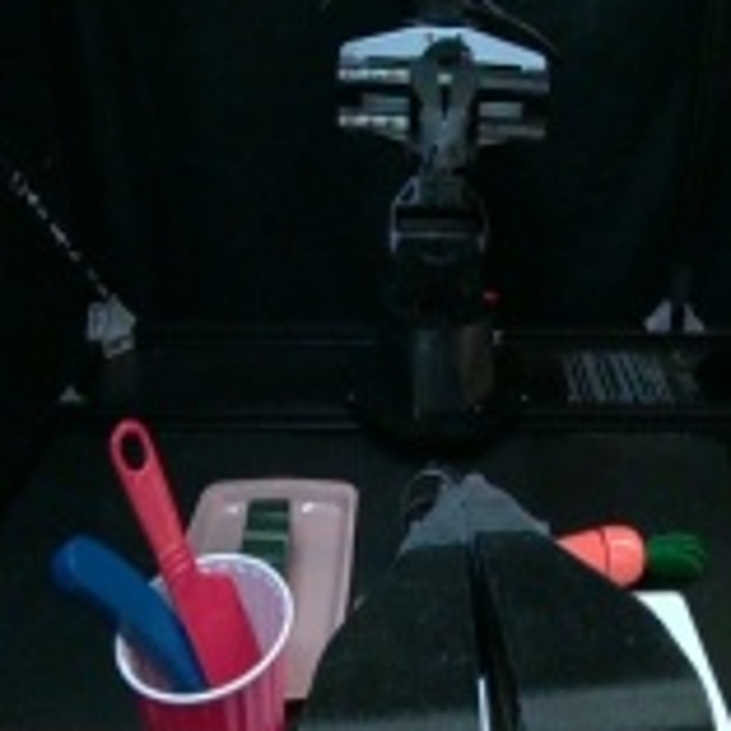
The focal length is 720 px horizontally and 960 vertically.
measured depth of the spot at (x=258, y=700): 16.9 inches
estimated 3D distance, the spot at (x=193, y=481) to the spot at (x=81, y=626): 6.7 inches
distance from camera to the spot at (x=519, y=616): 3.6 inches
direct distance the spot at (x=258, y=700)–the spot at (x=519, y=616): 14.5 inches
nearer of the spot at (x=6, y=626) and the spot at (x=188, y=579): the spot at (x=188, y=579)
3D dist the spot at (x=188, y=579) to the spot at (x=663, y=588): 16.0 inches
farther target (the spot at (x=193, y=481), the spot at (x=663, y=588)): the spot at (x=193, y=481)
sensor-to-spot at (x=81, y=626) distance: 24.7 inches
